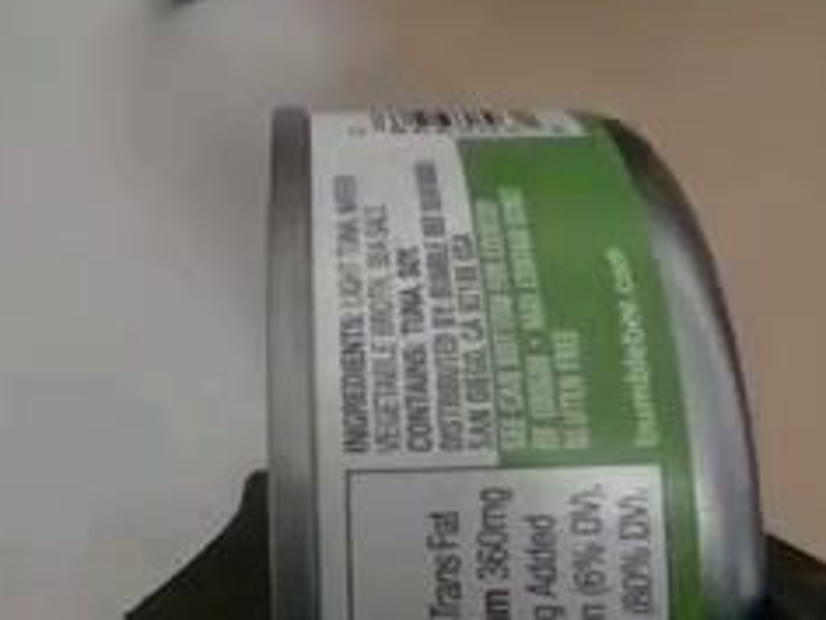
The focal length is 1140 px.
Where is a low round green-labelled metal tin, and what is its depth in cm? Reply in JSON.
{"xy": [582, 183], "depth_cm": 8.5}
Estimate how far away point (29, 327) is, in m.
0.333
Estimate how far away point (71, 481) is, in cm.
32.4
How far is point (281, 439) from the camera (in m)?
0.076
